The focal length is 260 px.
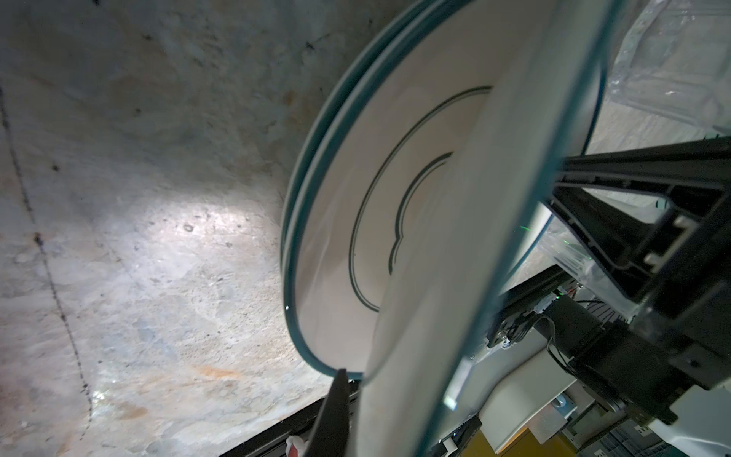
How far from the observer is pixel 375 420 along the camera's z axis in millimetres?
82

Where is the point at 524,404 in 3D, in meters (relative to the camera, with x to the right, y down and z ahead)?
(0.348, 0.334, 0.542)

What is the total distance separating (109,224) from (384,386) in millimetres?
113

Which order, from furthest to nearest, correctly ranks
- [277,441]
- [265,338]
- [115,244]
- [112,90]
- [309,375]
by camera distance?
1. [277,441]
2. [309,375]
3. [265,338]
4. [115,244]
5. [112,90]

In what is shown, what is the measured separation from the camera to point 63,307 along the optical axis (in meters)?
0.095

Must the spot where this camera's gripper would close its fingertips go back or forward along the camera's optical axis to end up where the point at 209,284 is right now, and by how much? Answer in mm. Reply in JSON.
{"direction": "forward", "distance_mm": 24}

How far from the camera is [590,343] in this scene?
31.2 centimetres

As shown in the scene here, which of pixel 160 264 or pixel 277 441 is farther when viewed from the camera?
pixel 277 441

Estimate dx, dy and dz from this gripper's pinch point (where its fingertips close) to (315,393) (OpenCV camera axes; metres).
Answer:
(-0.037, 0.075, 0.124)

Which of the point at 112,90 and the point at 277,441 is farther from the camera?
the point at 277,441

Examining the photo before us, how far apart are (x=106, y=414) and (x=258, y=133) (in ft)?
0.509

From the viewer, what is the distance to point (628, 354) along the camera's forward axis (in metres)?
0.283

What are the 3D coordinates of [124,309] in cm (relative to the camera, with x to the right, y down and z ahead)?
(-9.8, 2.9, 10.6)

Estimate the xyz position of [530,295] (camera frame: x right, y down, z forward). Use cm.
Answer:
(22.4, 7.4, 33.6)

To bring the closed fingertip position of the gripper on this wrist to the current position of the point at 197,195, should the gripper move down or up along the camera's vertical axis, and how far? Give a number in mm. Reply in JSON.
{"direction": "up", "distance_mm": 65}

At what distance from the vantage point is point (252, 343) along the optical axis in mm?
151

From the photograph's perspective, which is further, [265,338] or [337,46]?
[265,338]

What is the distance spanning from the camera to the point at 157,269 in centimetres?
10.4

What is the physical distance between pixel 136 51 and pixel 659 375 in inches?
17.90

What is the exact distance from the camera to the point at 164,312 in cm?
11.5

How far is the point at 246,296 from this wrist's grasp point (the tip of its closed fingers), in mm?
72

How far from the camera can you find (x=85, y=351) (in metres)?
0.108

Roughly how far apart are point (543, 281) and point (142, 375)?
16.40 inches

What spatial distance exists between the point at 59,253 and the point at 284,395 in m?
0.162

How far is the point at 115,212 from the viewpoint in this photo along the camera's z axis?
0.287 ft

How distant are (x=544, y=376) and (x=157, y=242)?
725 mm

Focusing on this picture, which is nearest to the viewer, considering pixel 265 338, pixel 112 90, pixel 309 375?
pixel 112 90
